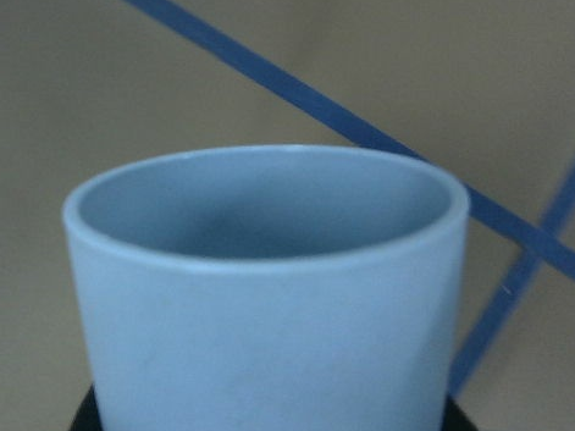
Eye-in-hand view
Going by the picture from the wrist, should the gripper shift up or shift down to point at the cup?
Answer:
Up.
